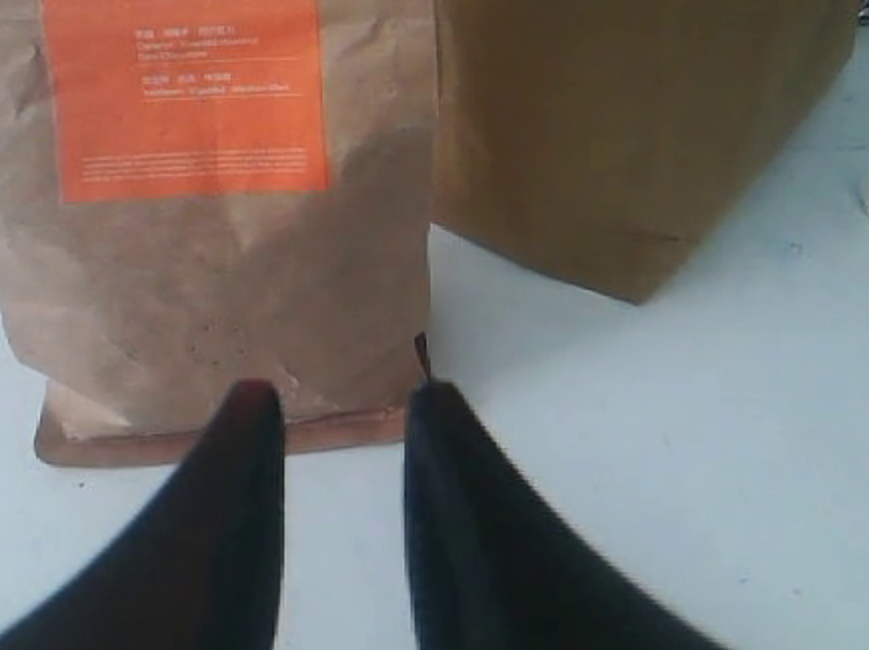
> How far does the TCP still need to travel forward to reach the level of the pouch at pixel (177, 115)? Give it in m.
0.129 m
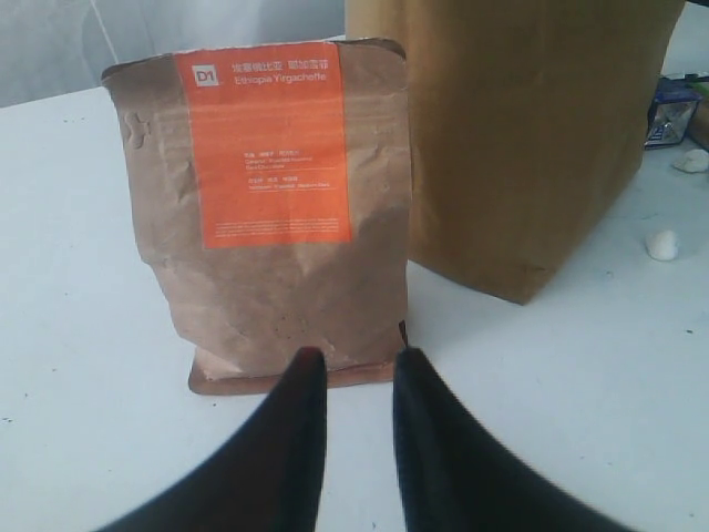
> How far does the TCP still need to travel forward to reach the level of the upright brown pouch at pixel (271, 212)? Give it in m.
0.128 m
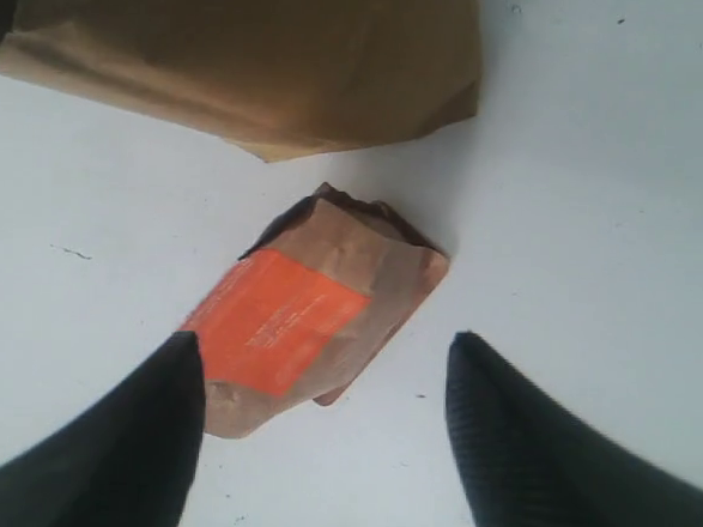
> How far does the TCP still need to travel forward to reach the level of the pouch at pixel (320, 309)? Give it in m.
0.131 m
